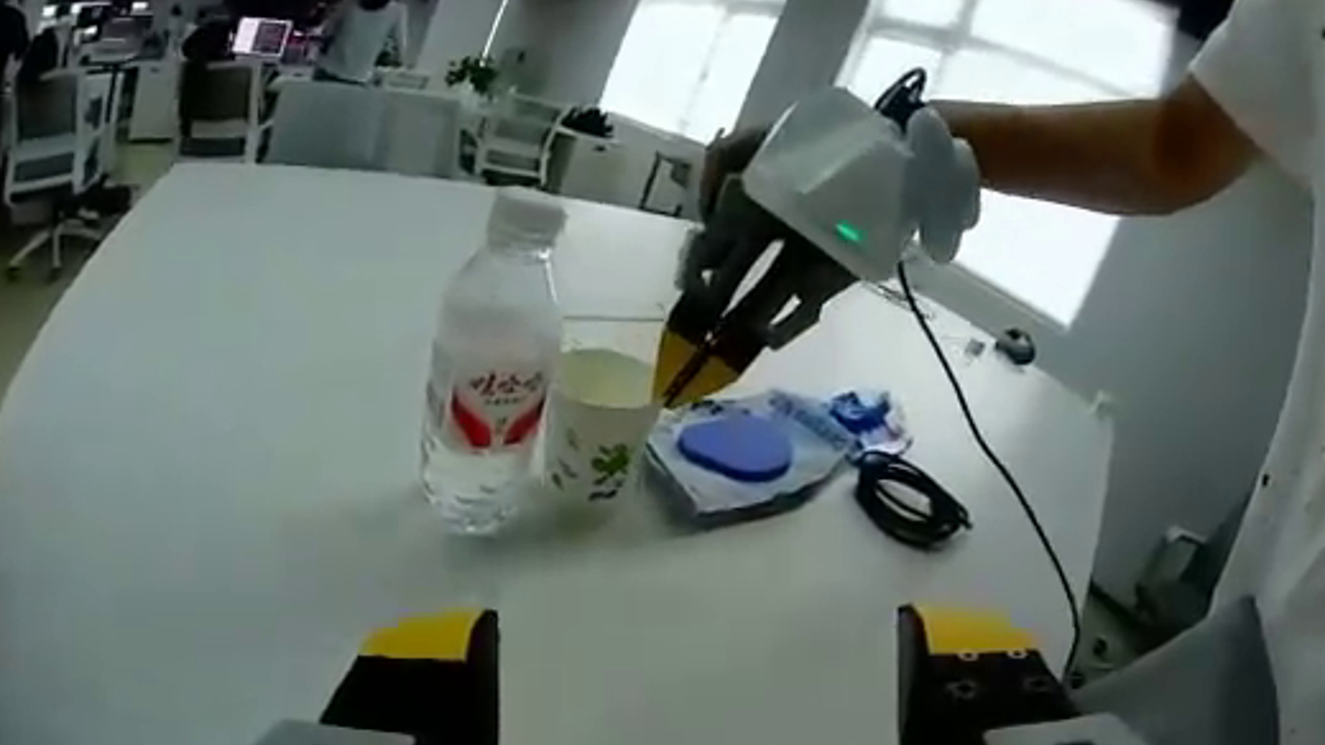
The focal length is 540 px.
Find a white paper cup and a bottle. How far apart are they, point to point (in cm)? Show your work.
White paper cup: at (601, 409), depth ≈ 27.1 cm
Bottle: at (494, 355), depth ≈ 21.5 cm
Difference across the image ≈ 4.4 cm
Depth difference = 27.1 - 21.5 = 5.6 cm
Distance = √(difference across the image² + depth difference²) = √(4.4² + 5.6²) = 7.1 cm
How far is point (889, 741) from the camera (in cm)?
22.6
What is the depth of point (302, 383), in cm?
29.9
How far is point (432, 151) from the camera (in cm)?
99.1
